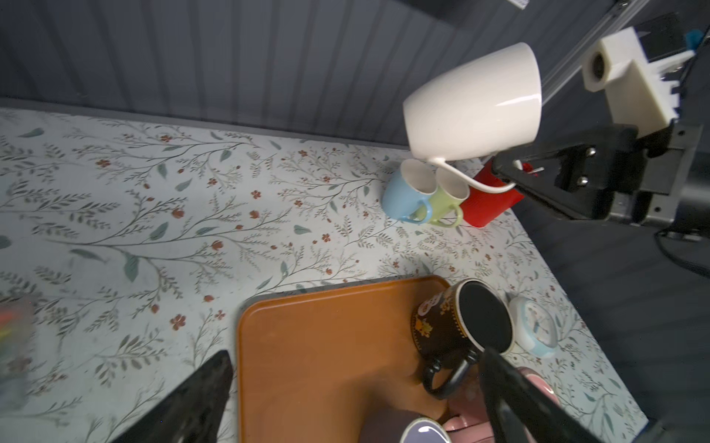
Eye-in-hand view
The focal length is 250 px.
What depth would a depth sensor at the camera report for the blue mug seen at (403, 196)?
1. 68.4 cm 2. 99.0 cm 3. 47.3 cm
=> 3.
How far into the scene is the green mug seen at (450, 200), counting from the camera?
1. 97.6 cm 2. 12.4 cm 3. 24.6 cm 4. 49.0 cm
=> 4.
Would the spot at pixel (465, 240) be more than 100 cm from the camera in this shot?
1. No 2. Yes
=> 1.
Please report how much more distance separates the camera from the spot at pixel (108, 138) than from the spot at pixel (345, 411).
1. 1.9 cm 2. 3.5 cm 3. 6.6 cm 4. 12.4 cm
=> 3.
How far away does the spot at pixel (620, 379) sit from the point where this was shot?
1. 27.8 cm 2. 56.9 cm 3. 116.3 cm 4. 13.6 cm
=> 2.
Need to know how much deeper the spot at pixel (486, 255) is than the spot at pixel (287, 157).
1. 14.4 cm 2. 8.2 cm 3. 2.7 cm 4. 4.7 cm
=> 2.
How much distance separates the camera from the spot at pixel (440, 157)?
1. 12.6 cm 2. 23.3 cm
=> 2.
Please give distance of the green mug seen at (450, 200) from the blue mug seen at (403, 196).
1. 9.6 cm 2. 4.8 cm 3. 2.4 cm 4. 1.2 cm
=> 1.
